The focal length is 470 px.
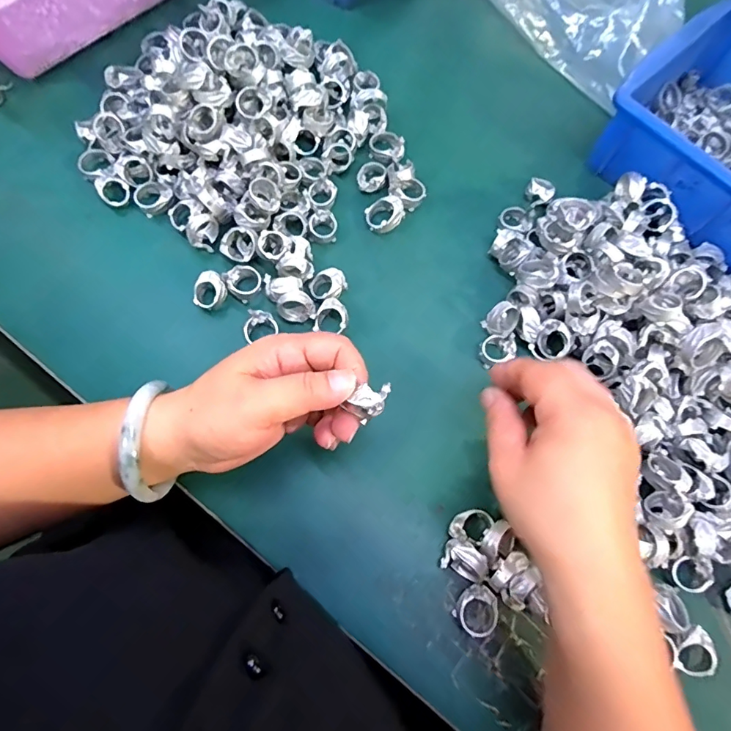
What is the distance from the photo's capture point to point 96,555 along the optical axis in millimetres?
240

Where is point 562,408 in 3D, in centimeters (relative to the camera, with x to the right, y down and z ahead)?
(9.3, 2.1, 22.6)

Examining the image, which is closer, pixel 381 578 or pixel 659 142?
pixel 381 578

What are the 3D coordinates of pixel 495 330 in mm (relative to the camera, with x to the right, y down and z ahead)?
(98, -27, 358)

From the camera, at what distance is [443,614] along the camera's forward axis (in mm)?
304

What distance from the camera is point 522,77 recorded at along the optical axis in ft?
1.575

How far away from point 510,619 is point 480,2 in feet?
1.887

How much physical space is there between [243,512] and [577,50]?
1.576 ft

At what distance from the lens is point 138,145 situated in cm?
37.6

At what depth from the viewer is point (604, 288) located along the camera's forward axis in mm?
336

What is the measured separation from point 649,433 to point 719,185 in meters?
0.200

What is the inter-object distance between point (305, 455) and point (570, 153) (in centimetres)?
37.2

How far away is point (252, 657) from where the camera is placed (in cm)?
20.4

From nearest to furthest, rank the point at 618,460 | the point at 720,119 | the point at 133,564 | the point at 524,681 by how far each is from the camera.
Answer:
1. the point at 618,460
2. the point at 133,564
3. the point at 524,681
4. the point at 720,119

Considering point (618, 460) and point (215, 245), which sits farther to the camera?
point (215, 245)

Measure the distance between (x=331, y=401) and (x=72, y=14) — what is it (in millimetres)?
425

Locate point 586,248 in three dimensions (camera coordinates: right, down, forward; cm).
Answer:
(16.6, -8.8, 35.8)

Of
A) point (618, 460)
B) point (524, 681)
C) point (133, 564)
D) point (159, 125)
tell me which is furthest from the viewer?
point (159, 125)

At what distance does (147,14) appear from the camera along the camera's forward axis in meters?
0.453

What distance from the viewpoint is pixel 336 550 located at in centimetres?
32.1

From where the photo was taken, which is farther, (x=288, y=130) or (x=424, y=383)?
(x=288, y=130)

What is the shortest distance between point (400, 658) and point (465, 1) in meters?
0.604

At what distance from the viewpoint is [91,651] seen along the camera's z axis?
200 millimetres
